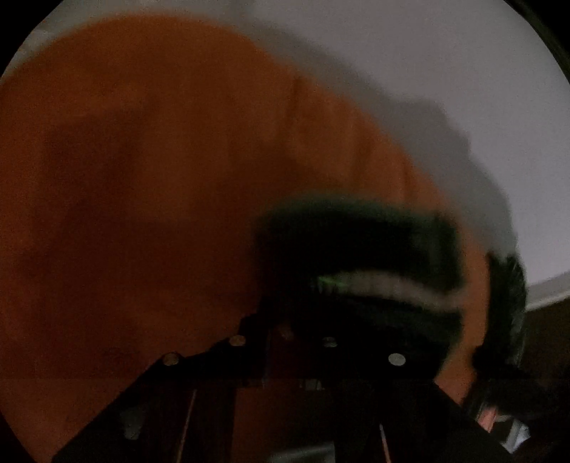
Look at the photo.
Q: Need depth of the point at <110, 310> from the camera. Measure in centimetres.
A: 13
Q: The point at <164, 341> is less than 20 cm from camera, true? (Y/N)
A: Y
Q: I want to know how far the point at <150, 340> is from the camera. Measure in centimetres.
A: 14
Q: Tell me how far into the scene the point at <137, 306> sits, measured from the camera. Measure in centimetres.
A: 14
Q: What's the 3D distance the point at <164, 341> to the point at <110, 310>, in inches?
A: 2
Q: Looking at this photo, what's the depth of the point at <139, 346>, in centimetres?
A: 13
